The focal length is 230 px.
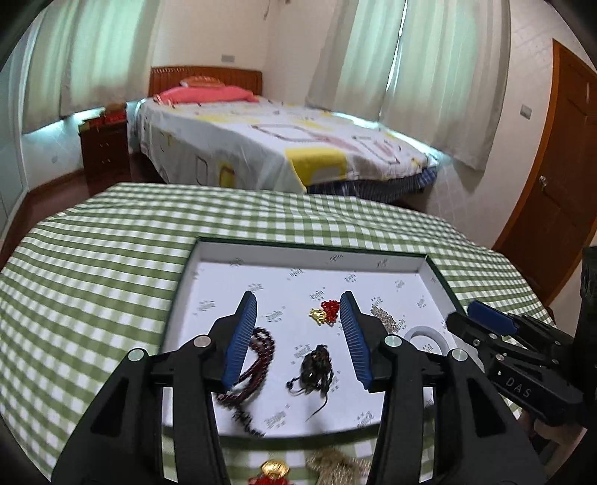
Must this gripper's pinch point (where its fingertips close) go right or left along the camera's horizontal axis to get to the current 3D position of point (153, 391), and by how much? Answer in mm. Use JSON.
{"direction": "left", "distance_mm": 52}

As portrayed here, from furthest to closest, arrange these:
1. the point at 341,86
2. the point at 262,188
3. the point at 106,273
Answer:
1. the point at 341,86
2. the point at 262,188
3. the point at 106,273

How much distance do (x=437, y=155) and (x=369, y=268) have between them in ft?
5.21

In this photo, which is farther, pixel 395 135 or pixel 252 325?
pixel 395 135

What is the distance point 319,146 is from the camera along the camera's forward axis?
24.00 inches

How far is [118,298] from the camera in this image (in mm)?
197

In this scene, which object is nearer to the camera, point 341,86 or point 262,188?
point 262,188

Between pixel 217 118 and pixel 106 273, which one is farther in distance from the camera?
pixel 217 118

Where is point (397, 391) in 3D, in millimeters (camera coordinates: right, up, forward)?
(29, -45, 53)

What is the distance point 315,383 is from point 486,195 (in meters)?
1.77

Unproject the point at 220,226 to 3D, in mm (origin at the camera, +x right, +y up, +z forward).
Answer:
(-122, 22, 343)

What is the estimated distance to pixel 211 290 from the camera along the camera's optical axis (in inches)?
9.49

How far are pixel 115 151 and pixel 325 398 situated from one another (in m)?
2.14

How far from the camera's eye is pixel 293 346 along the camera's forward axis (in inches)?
8.14

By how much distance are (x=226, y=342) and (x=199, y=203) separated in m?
0.35

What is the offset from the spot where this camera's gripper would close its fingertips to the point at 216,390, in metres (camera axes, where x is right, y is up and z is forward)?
(-0.028, -0.016, -0.068)

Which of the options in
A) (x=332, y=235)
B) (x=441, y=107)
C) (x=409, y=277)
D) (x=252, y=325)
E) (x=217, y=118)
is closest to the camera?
(x=252, y=325)

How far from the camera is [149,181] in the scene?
147.7 centimetres

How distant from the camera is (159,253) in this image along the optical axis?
0.27 m

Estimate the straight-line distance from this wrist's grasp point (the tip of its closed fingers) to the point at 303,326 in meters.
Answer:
0.11

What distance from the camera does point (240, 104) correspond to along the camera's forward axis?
153.9 centimetres

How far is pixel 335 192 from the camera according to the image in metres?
0.65

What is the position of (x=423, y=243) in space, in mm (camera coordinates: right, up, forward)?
(243, -5, 403)

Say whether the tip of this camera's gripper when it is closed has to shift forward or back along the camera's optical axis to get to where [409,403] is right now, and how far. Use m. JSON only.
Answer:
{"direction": "back", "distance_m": 0.083}

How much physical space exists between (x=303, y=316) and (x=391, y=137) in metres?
1.53

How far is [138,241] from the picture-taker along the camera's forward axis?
27.6 centimetres

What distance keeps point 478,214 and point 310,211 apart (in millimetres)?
1580
